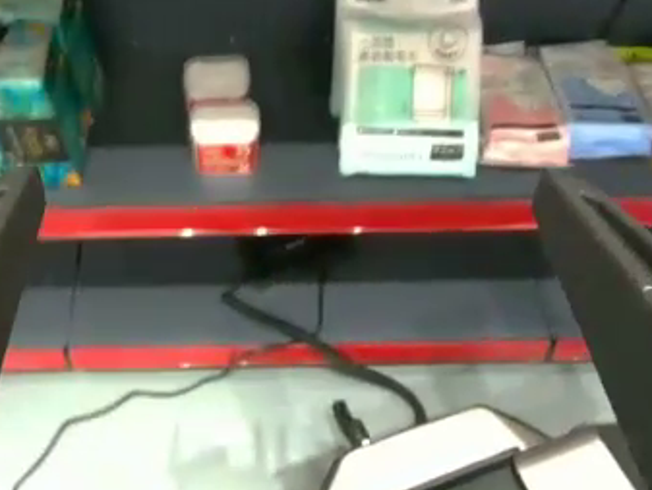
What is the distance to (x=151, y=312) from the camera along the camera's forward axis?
1031 millimetres

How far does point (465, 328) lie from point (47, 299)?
27.81 inches

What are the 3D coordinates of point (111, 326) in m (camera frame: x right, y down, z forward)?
(-0.348, 0.132, 1.001)

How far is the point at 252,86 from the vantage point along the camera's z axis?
870 millimetres

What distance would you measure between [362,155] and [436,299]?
1.424ft

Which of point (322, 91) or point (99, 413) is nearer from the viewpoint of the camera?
point (322, 91)

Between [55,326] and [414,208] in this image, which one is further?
[55,326]

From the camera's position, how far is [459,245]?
1.21 m

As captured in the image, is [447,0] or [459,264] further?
[459,264]

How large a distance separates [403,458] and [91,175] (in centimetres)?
57.2

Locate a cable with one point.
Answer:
(351,367)

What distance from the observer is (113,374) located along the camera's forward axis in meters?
1.10

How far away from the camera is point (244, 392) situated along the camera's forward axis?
3.687 feet

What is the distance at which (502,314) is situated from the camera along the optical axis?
45.63 inches

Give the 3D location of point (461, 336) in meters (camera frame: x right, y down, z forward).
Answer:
(0.225, 0.153, 1.125)

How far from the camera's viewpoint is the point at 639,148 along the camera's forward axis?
883mm

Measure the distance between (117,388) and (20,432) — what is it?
0.18 m

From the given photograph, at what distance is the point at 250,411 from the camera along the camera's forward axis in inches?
43.86
